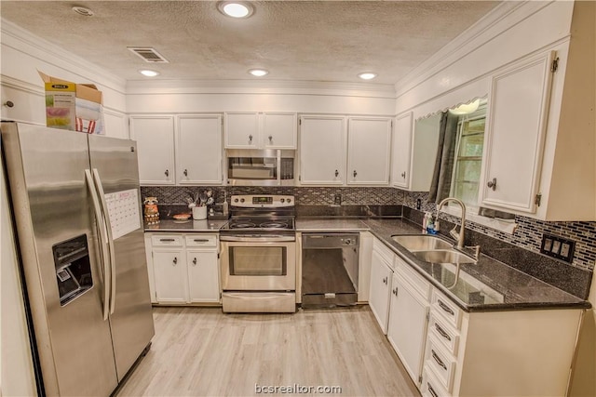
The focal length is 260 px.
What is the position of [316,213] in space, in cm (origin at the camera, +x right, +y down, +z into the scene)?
(23, 19, 331)

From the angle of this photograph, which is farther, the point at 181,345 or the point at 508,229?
the point at 181,345

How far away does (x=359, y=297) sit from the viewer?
2.88m

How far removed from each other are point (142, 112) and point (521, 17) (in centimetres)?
331

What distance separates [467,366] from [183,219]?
2861 millimetres

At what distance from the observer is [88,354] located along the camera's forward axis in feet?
4.92

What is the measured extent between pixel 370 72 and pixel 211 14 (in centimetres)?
159

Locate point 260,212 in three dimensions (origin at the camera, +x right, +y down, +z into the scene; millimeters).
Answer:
(-460, 170, 3189)

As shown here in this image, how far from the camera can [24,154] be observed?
1.15 meters

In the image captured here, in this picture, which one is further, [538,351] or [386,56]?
[386,56]

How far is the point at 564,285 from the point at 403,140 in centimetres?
179

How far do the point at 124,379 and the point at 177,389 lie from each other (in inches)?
16.5

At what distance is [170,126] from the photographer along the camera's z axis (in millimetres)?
2930

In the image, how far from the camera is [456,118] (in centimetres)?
229

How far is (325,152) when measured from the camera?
9.84ft

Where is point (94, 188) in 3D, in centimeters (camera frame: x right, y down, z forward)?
(-117, -6, 151)

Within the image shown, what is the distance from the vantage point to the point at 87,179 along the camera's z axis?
1.47 m

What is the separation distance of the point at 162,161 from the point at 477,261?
3.12m

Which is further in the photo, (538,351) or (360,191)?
(360,191)

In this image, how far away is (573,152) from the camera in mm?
1214

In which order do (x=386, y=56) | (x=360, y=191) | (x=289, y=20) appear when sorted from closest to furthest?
(x=289, y=20), (x=386, y=56), (x=360, y=191)

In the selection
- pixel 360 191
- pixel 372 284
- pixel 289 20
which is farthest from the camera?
pixel 360 191

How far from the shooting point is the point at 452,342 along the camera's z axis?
1.38 m
